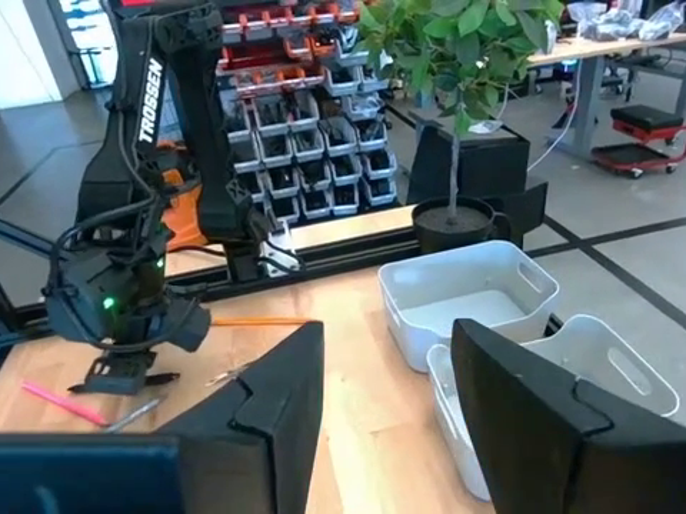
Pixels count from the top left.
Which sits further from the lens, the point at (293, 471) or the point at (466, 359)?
point at (466, 359)
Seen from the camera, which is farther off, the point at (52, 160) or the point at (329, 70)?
point at (52, 160)
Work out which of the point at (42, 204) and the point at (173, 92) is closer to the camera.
point at (173, 92)
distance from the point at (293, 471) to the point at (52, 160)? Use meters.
4.86
